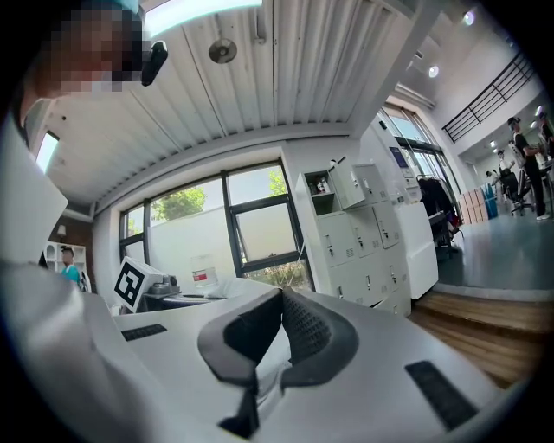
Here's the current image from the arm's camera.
**Identify the one closer to the camera: the point at (317, 158) or the point at (357, 275). Answer in a sentence.**
Between the point at (317, 158) and the point at (357, 275), the one closer to the camera is the point at (357, 275).

**Less than 1.9 m between the lens and the point at (399, 232)? Yes or no?**
Yes

**Which one is more distant from the lens: the point at (302, 147) or the point at (374, 280)? Answer in a sentence.**
Of the point at (302, 147) and the point at (374, 280), the camera is farther from the point at (302, 147).

**How far from the camera would you say the point at (234, 215) is? Answer in a sentence.**
The distance from the camera to the point at (234, 215) is 1.96 m.

**From the camera, how far is the point at (297, 138)? Answer in a sentence.**
Along the camera's viewing axis, the point at (297, 138) is 1.91 m out.

